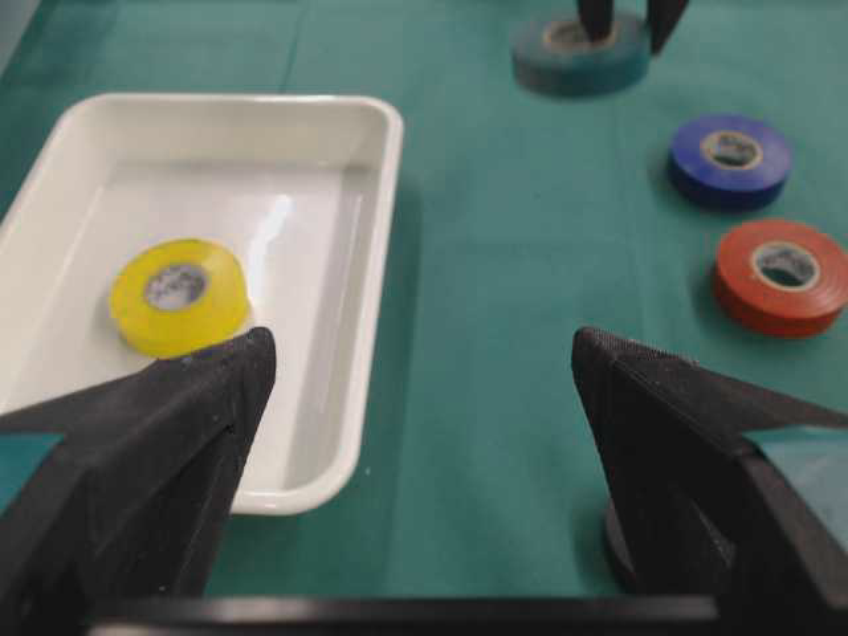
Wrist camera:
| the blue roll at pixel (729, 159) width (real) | 0.075 m. |
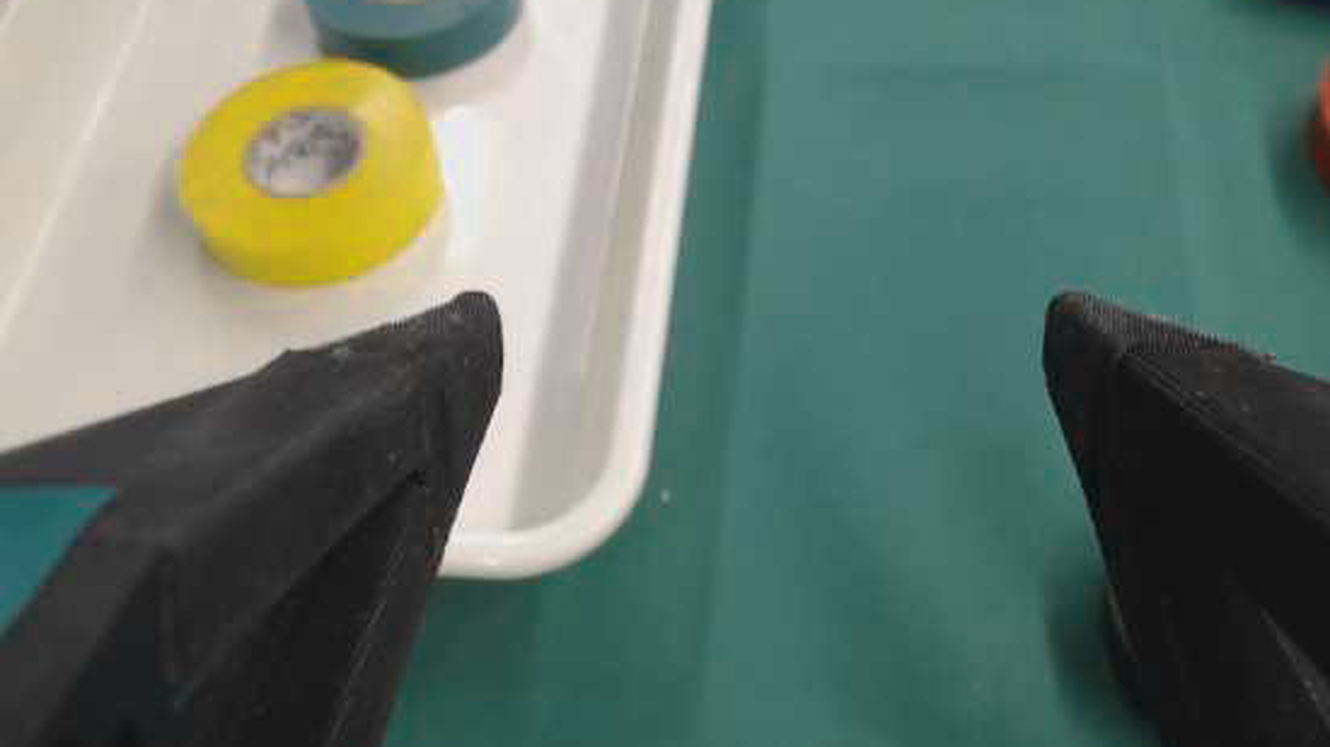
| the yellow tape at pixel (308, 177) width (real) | 0.075 m. |
